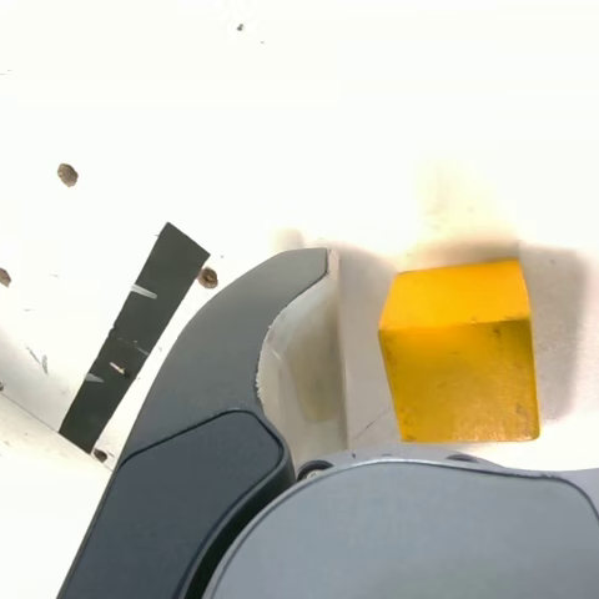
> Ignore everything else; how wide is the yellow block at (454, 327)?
around 40 millimetres
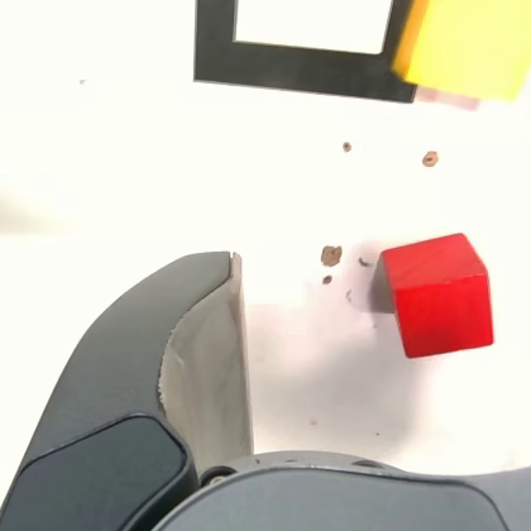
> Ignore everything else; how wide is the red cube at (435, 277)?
around 39 millimetres
